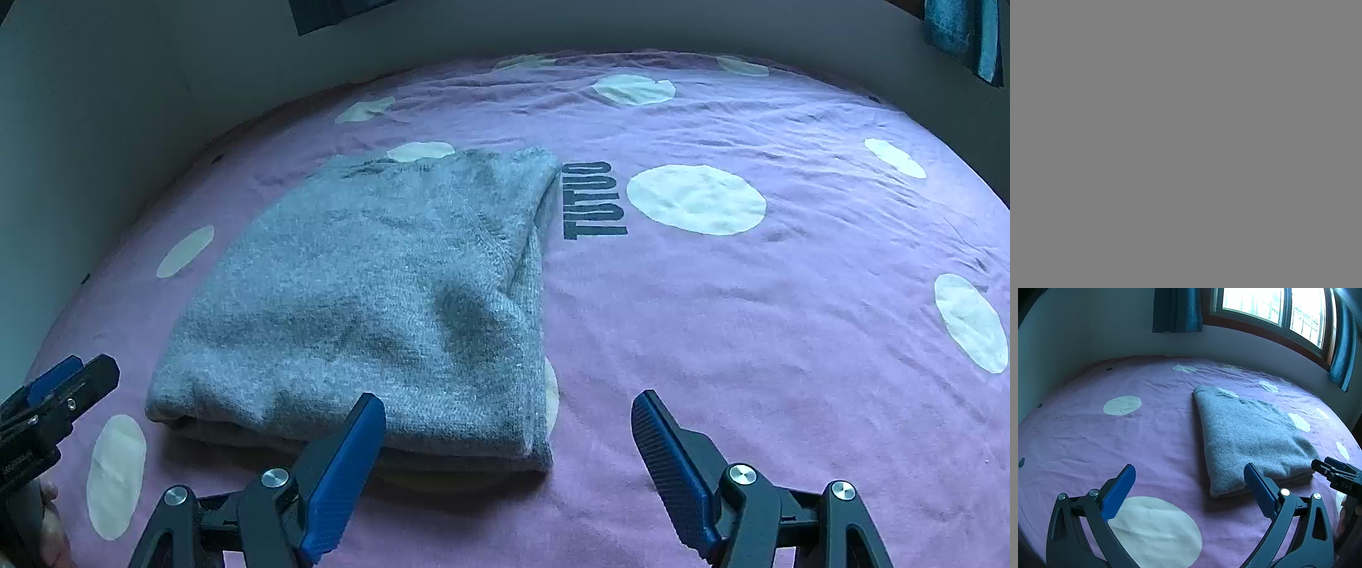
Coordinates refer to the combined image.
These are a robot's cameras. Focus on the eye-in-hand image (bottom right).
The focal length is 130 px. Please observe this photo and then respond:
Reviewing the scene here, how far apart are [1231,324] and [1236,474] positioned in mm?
789

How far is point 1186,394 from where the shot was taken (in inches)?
13.56

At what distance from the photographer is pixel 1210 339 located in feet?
2.04

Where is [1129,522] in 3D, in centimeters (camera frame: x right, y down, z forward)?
(-6.6, 10.3, 10.5)

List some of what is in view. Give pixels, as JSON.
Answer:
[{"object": "bright window", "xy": [1272, 307]}]

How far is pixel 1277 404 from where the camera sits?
1.210ft

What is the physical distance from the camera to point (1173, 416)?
26.7 centimetres

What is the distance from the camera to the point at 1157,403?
0.30 meters

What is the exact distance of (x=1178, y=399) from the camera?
1.055 ft

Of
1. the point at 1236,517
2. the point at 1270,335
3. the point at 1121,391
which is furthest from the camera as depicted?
the point at 1270,335

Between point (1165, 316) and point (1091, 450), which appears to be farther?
point (1165, 316)

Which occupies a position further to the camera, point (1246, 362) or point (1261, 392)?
point (1246, 362)

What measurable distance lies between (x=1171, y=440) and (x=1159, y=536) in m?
0.15

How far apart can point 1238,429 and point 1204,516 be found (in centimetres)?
13.6

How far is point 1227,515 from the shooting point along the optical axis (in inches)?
4.95

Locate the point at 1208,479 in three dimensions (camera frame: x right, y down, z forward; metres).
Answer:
(0.025, 0.070, 0.167)

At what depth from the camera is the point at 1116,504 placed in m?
0.07

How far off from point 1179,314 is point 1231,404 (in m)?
0.57
